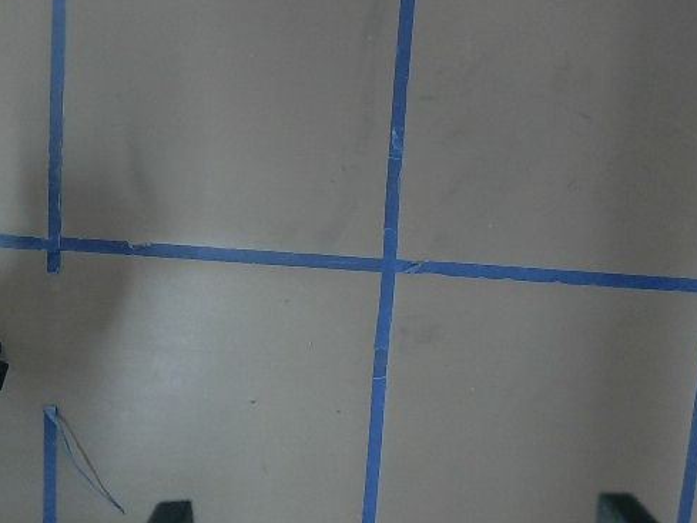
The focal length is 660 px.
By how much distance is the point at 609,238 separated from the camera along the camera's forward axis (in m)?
0.48

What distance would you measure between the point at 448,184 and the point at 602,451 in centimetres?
23.0

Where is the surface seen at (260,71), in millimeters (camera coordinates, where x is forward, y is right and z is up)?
(468, -62, 133)

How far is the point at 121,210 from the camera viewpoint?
48.0 cm

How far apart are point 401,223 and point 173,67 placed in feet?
0.64

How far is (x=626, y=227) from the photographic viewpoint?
1.563ft

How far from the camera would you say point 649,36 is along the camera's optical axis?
46.2 cm

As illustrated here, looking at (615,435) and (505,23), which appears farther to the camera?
(615,435)

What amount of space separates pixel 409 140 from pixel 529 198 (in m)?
0.10

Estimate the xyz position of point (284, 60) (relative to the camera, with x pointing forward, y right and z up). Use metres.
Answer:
(0.467, -0.045, 0.141)

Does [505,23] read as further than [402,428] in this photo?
No

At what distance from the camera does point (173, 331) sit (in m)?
0.49

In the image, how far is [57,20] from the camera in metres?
0.47

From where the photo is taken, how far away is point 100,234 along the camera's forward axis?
483 millimetres

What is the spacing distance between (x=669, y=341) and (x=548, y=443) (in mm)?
116

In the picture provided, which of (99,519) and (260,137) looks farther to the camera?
(99,519)

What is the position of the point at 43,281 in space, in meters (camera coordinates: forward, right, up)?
(0.487, -0.225, -0.015)

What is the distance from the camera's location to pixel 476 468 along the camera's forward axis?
49.8 cm

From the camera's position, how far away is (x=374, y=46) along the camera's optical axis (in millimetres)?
465

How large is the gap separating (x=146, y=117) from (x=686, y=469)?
474mm

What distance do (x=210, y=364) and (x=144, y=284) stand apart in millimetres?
76
